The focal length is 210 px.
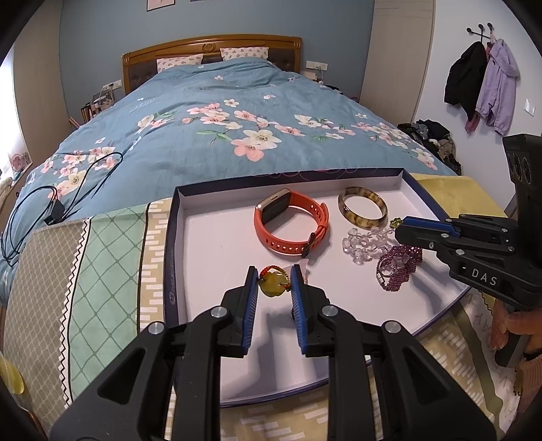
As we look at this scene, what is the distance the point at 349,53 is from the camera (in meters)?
1.700

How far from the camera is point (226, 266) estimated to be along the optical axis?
0.546 ft

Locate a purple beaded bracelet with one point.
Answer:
(398, 268)

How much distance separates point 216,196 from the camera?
0.207 meters

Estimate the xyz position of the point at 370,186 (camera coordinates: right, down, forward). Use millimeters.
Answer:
(128, -43, 251)

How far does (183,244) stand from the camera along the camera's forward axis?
0.176m

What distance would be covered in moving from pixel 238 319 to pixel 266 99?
1009mm

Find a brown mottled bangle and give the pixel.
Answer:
(362, 207)

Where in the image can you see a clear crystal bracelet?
[364,243]

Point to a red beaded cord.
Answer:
[265,272]

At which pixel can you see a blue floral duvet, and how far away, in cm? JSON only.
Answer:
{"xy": [237, 112], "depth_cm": 63.6}

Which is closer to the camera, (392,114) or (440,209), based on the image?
(440,209)

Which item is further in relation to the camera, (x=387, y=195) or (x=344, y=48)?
(x=344, y=48)

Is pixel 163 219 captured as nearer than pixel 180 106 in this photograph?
Yes

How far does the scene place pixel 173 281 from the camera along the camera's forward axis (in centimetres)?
13.0

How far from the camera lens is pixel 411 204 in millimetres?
246

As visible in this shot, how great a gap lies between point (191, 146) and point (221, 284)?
347 mm

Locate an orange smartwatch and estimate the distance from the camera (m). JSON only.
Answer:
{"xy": [291, 226], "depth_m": 0.202}

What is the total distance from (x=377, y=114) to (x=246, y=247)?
2.418m

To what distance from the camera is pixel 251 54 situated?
4.599 feet

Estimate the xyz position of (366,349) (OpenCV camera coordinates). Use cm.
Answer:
(3.7, 5.2, 6.5)

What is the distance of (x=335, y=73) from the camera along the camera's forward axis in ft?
6.171

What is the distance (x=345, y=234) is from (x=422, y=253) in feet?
0.304
